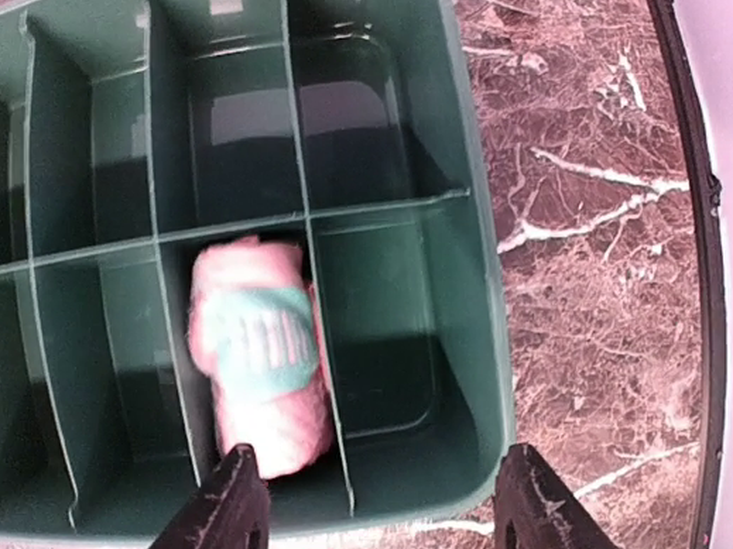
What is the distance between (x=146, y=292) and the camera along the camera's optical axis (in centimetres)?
23.8

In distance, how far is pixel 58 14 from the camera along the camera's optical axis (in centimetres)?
16.9

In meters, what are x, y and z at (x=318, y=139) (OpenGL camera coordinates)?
(-0.025, 0.070, -0.244)

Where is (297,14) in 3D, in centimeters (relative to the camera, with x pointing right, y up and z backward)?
(-3.5, 13.2, -22.0)

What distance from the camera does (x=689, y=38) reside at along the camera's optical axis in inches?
12.05

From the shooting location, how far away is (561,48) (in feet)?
0.849

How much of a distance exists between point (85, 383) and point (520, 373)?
225 mm

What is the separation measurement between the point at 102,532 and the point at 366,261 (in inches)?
7.03

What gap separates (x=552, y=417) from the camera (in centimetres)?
25.5

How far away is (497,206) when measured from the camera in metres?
0.254

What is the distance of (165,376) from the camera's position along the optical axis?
0.238 m

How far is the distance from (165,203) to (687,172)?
0.306m

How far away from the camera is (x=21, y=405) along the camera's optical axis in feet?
0.712

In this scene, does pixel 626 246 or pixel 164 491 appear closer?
pixel 164 491

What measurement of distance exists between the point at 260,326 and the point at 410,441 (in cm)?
10.0

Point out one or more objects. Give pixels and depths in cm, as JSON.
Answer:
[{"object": "green divided tray", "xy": [485, 232], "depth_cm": 16.6}]

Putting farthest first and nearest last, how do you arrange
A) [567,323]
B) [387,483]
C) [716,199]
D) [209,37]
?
[716,199], [567,323], [209,37], [387,483]

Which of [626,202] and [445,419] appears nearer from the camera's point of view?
[445,419]
